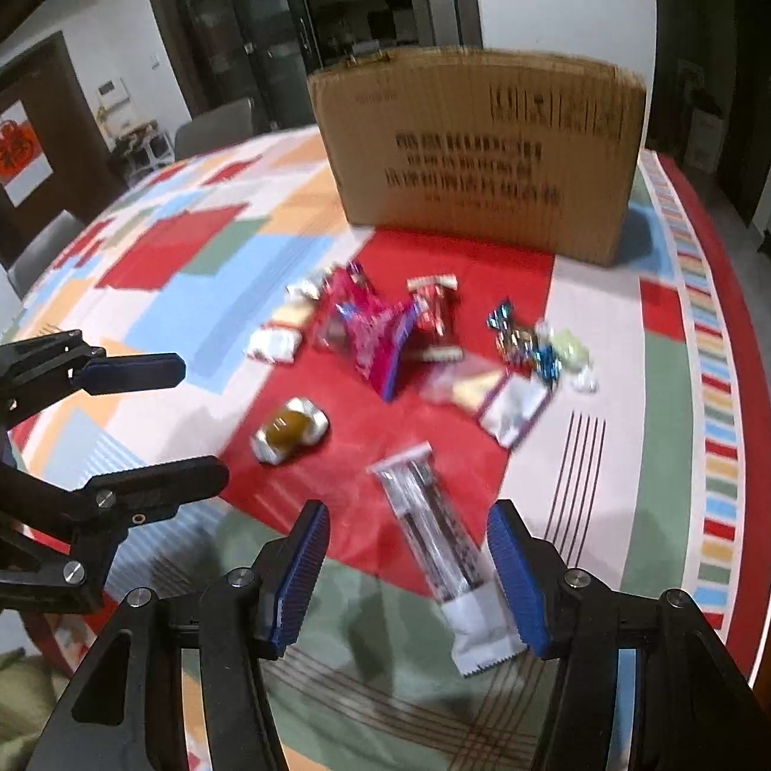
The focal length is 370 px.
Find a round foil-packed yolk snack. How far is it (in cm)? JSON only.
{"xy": [287, 437], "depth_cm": 18.9}
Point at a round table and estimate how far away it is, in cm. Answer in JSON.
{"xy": [669, 416], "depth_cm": 17.4}
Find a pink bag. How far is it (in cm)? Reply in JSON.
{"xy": [370, 331], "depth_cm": 19.4}
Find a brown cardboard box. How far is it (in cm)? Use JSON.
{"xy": [478, 149], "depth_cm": 19.7}
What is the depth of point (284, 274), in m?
0.28
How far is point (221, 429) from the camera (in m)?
0.21
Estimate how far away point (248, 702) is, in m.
0.04
